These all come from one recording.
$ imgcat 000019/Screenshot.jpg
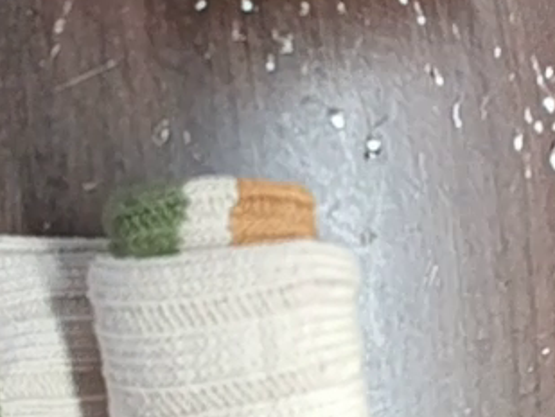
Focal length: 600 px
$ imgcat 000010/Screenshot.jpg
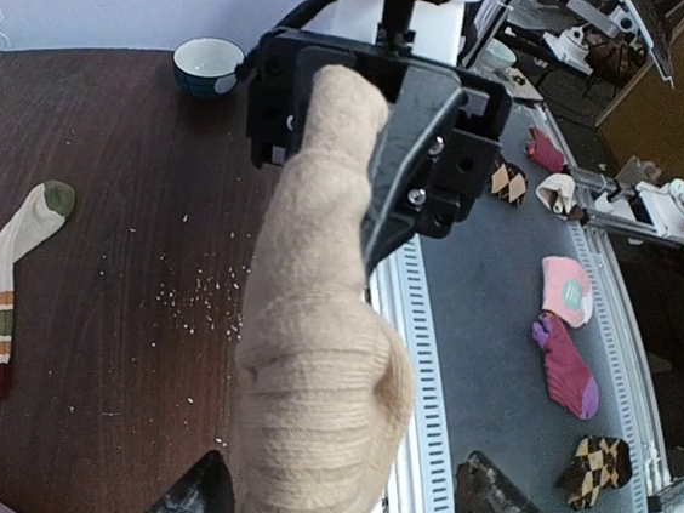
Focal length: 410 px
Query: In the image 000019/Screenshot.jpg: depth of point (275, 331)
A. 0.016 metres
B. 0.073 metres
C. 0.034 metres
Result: B
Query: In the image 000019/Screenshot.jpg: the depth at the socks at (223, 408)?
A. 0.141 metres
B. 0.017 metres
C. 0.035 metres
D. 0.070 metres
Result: D
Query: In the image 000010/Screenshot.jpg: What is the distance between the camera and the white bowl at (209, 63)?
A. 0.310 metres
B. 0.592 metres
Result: B
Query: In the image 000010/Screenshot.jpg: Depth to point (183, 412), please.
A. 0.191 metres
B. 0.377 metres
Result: B
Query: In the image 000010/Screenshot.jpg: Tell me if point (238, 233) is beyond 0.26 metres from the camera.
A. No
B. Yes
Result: B
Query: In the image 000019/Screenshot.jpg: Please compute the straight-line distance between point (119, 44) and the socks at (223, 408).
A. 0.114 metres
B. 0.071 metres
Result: B
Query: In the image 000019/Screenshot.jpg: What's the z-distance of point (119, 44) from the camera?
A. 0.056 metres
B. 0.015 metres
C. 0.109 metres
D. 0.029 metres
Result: C
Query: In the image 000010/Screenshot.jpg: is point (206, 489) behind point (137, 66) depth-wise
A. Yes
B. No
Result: B
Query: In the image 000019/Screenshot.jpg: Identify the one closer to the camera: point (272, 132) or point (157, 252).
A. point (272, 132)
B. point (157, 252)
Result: B
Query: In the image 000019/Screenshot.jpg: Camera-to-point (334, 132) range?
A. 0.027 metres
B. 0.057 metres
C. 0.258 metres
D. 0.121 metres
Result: D
